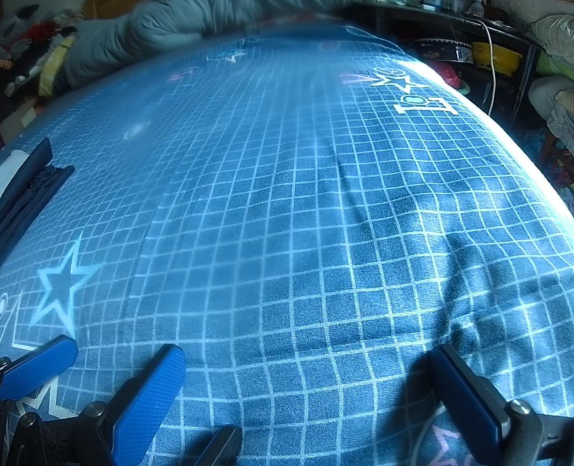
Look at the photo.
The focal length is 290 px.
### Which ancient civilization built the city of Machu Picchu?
The Inca civilization

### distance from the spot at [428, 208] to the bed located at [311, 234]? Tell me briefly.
My estimate is 6.5 centimetres.

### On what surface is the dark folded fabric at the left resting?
A bed with a patterned sheet

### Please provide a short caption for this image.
Gripper above a blue grid-patterned bedsheet

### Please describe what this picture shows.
The picture shows a bed covered with a blue sheet patterned with a white grid and stars, with black and blue gripper fingers visible along the bottom edge and household items in the background.

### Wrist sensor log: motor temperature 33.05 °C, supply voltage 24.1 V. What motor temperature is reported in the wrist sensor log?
The reported motor temperature is 33.05 °C.

